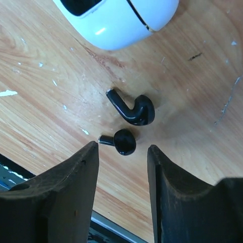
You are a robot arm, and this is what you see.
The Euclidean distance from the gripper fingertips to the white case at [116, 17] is 0.091 m.
